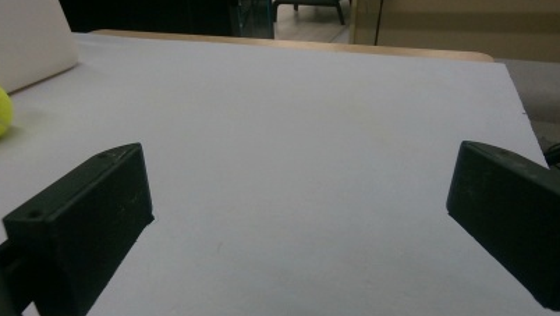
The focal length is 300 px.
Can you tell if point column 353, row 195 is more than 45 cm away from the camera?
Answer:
no
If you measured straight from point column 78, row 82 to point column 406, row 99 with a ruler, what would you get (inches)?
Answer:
15.4 in
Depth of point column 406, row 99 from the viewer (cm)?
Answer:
29.2 cm
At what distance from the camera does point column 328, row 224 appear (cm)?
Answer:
17.6 cm
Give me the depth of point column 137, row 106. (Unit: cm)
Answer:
31.9 cm
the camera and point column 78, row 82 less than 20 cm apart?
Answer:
no
